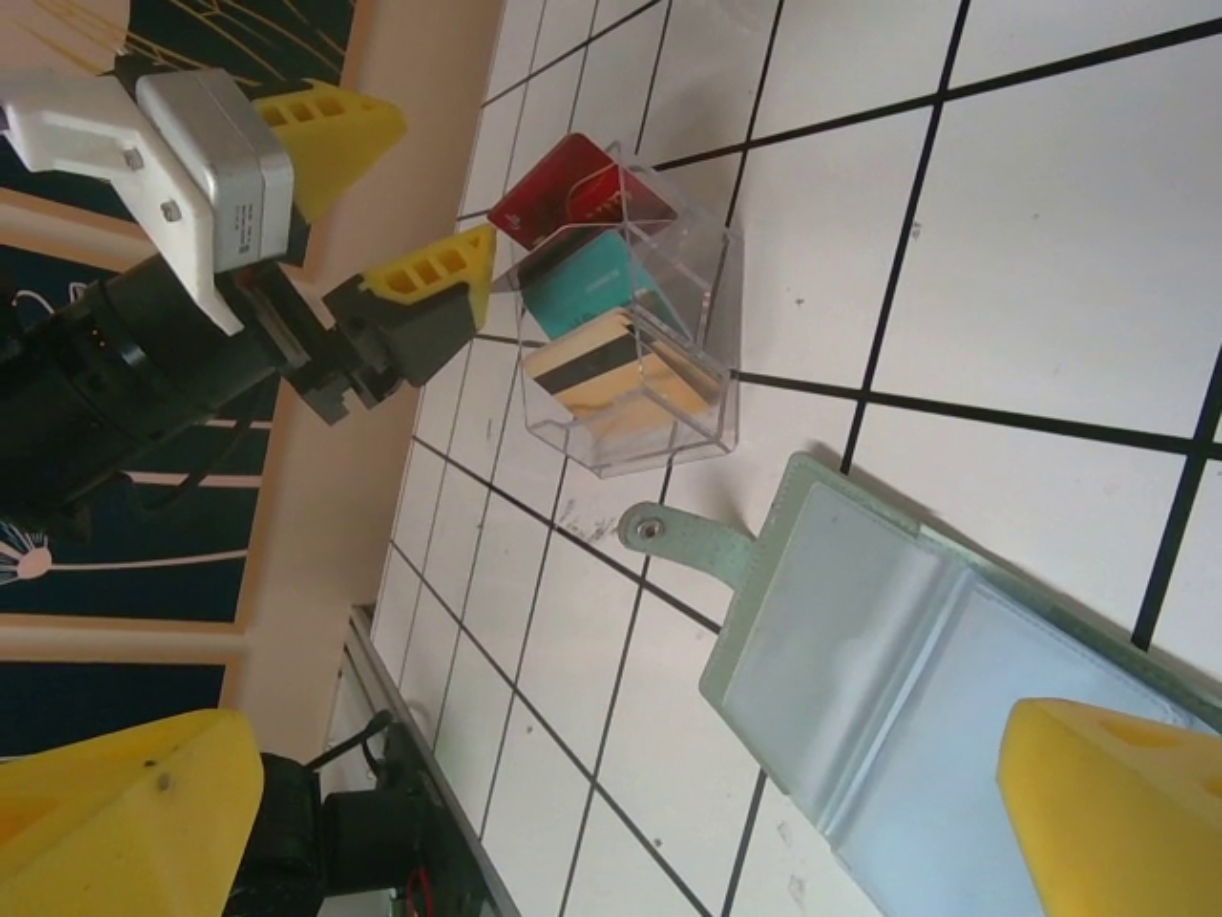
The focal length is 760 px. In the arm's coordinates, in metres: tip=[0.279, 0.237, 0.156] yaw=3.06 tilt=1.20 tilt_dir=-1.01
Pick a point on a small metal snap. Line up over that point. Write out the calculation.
Small metal snap: at (652, 528)
Going straight down, the gripper lands at: (1172, 745)
Gap right in the picture: about -0.146 m
Gap up in the picture: about 0.085 m
Picture right, in the arm's axes = (cos(yaw), sin(yaw)) = (cos(3.06), sin(3.06)) = (-0.997, 0.082)
Picture up, in the arm's axes = (-sin(yaw), cos(yaw)) = (-0.082, -0.997)
Move = gap right * picture right + gap up * picture up = -0.146 * (-0.997, 0.082) + 0.085 * (-0.082, -0.997) = (0.139, -0.097) m
New position = tip + move = (0.279, 0.237) + (0.139, -0.097) = (0.418, 0.140) m
Distance to move = sqrt(0.139^2 + (-0.097)^2) = 0.169 m
Lined up already (within 0.02 m)? 0.169 >= 0.02, so no
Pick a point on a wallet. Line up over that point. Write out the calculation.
Wallet: at (898, 650)
Going straight down, the gripper lands at: (1172, 745)
Gap right in the picture: about -0.066 m
Gap up in the picture: about 0.030 m
Picture right, in the arm's axes = (cos(yaw), sin(yaw)) = (cos(3.06), sin(3.06)) = (-0.997, 0.082)
Picture up, in the arm's axes = (-sin(yaw), cos(yaw)) = (-0.082, -0.997)
Move = gap right * picture right + gap up * picture up = -0.066 * (-0.997, 0.082) + 0.030 * (-0.082, -0.997) = (0.063, -0.035) m
New position = tip + move = (0.279, 0.237) + (0.063, -0.035) = (0.342, 0.202) m
Distance to move = sqrt(0.063^2 + (-0.035)^2) = 0.072 m
Lined up already (within 0.02 m)? 0.072 >= 0.02, so no
